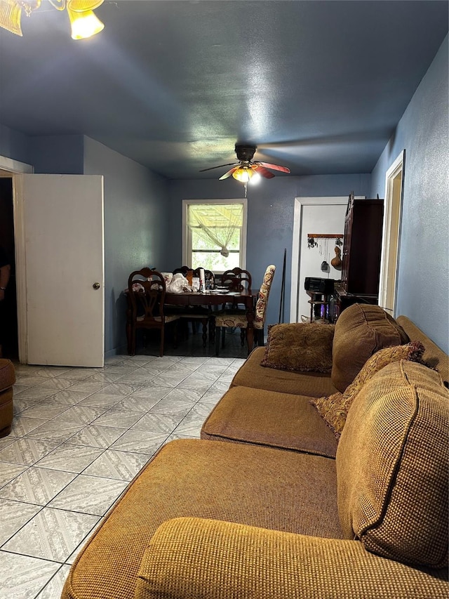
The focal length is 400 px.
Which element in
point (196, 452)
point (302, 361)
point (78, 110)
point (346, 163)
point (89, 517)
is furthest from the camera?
point (346, 163)

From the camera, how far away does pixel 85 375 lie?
4.07 m

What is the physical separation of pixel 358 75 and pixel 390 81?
9.4 inches

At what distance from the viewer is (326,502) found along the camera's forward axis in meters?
1.16

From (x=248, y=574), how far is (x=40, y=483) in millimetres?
1757

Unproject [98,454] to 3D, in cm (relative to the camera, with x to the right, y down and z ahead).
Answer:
(-76, 93, 240)

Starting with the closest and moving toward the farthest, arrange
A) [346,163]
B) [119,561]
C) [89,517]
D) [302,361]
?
[119,561] < [89,517] < [302,361] < [346,163]

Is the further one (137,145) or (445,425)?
(137,145)

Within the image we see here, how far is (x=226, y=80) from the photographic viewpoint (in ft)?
9.12

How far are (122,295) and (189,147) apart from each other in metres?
2.02

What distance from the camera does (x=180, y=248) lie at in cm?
670

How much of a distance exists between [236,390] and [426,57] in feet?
7.42

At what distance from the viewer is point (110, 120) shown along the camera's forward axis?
3.69 meters

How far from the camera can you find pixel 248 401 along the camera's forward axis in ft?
6.44

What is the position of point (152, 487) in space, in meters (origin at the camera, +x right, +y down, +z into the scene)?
(-0.22, 0.57, 1.22)

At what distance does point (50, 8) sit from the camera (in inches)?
78.4

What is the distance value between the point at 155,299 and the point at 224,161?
205cm

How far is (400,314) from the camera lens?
3.11 meters

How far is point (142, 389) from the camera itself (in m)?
3.64

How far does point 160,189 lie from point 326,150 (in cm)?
278

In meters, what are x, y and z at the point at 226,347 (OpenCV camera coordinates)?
(0.03, 0.66, 5.54)

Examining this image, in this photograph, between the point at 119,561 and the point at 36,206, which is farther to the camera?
the point at 36,206

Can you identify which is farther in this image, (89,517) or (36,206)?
(36,206)
